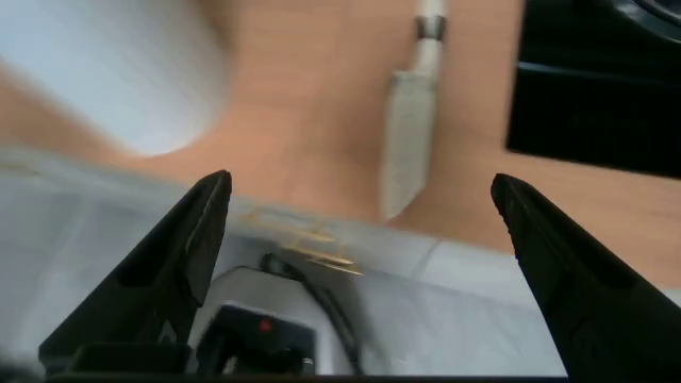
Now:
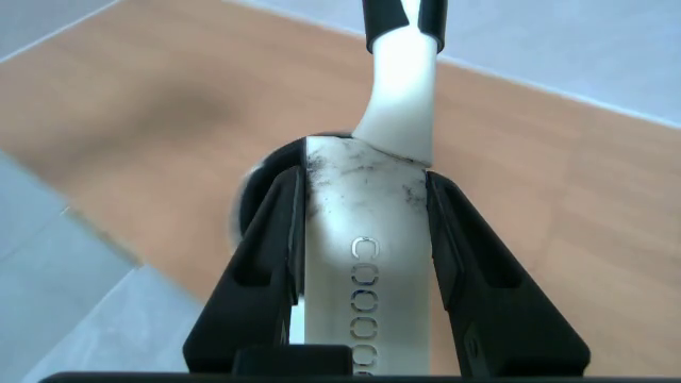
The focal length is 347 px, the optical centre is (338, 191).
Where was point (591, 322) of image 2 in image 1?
[380, 42]
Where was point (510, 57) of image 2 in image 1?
out of view
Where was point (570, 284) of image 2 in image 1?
[363, 16]
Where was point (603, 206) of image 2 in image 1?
out of view
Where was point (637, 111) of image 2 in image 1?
out of view
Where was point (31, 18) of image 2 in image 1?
out of view
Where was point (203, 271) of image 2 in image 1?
[23, 130]
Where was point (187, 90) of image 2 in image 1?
out of view
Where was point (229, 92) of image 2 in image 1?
out of view
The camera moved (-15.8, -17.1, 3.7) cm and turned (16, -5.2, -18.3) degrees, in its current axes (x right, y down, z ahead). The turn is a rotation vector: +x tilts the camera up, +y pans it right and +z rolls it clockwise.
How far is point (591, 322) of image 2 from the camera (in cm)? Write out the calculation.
In image 1: (380, 42)
Lens distortion: small
Without the rotation = (380, 42) rotated by (-16, 5.2, 18.3) degrees = (436, 168)
Parallax in x = 436 - 591 = -155 px
Pixels from centre = 436 - 338 = 98 px
Depth = (focal length * move right - pixels from centre * move ahead) / parallax = (347 * (-15.8) - 98 * 3.7) / (-155) = (-5482.6 - 362.6) / (-155) = -5845.2 / (-155) = 37.7 cm
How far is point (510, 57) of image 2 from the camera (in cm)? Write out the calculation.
In image 1: out of view, so can't triangulate
Estimated depth ~ 59.2 cm
